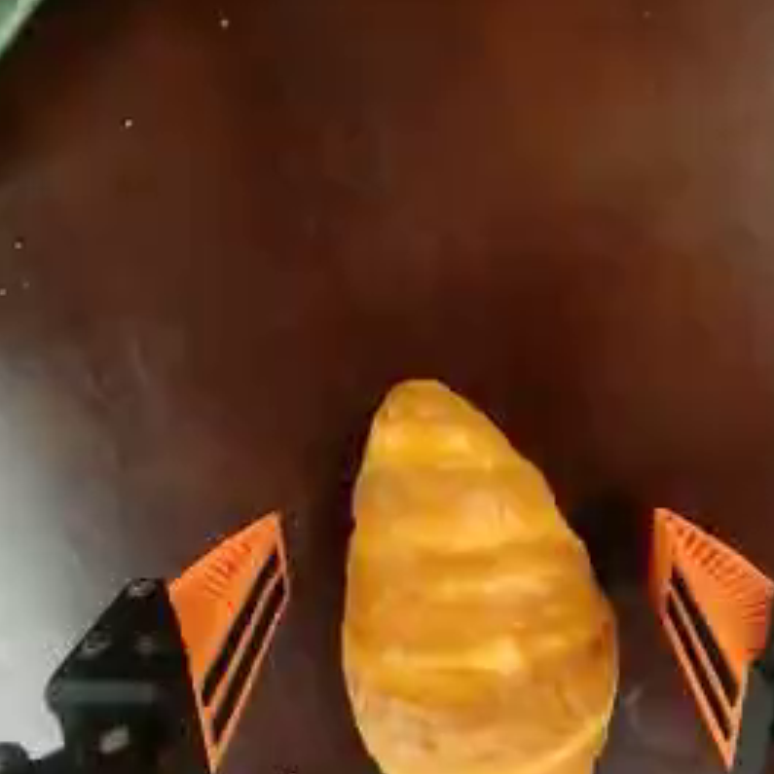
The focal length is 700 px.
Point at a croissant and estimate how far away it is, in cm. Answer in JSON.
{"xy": [480, 655], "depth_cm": 15.4}
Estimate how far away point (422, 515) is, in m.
0.16
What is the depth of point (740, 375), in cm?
18.1
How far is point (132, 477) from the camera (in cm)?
19.9
